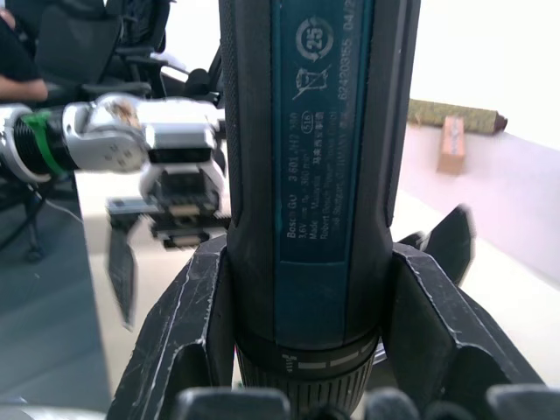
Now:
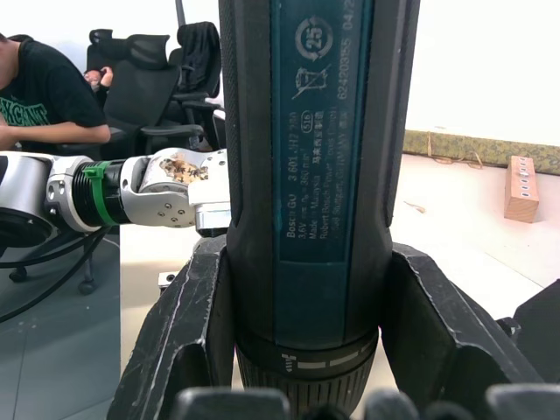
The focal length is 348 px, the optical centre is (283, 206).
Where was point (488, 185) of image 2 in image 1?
[425, 142]
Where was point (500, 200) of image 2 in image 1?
[433, 156]
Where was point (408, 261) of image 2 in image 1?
on the gripper
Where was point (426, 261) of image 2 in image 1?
on the gripper
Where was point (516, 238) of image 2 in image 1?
[445, 189]
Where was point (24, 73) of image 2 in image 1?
out of view
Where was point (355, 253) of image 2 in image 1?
on the gripper
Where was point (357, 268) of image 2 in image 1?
on the gripper
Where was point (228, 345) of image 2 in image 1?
on the gripper
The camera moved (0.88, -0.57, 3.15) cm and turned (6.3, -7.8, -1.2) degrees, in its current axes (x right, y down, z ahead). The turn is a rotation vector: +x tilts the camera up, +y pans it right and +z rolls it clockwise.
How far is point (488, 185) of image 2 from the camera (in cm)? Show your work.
In image 1: (425, 142)
Lens distortion: small
Without the rotation = (425, 142) rotated by (-6.3, 7.8, 1.2) degrees = (482, 182)
Shift in x = 482 − 488 = -6 px, too small to triangulate
Estimated depth ≈ 53.0 cm
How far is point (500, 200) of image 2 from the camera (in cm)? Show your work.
In image 1: (433, 156)
Lens distortion: small
Without the rotation = (433, 156) rotated by (-6.3, 7.8, 1.2) degrees = (492, 196)
Shift in x = 492 − 500 = -8 px, too small to triangulate
Estimated depth ≈ 48.6 cm
